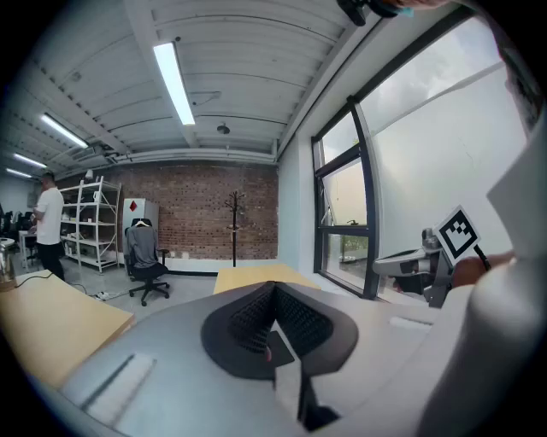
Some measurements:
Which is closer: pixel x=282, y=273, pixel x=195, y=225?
Pixel x=282, y=273
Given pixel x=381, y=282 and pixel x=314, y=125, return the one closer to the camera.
Pixel x=381, y=282
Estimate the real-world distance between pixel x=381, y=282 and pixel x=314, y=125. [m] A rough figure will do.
2.2m
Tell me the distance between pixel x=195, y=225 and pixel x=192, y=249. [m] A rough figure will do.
0.5m
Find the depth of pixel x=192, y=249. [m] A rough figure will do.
2.4m
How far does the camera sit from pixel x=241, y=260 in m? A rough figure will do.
2.7m
